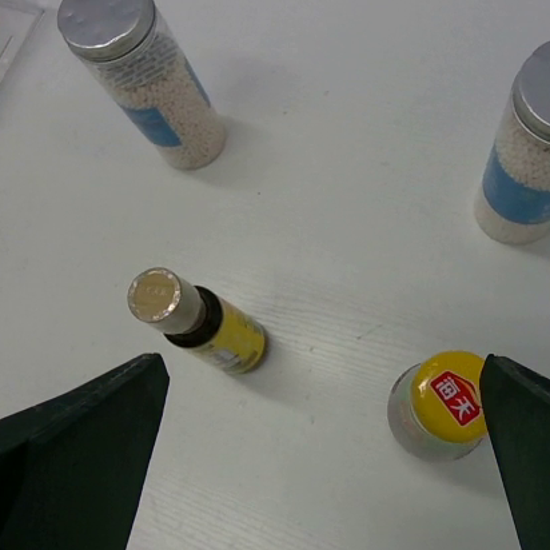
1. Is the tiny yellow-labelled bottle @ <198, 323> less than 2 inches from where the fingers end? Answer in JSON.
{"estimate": false}
